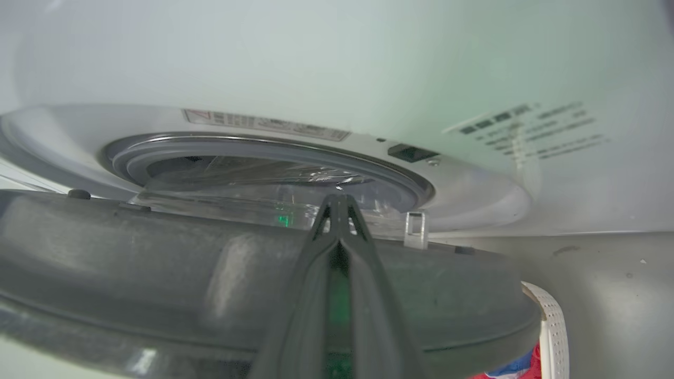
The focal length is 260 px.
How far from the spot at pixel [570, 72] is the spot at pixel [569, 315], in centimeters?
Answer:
About 56.1 cm, straight-line.
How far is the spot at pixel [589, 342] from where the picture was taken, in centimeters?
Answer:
Depth: 40.0 cm.
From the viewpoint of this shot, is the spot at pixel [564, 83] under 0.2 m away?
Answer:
Yes.
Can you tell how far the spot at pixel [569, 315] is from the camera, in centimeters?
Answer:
Looks like 42.9 cm.
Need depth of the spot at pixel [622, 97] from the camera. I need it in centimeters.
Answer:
The camera is 7.0 cm from the spot at pixel [622, 97].
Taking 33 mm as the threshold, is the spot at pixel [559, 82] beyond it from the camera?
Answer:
Yes.
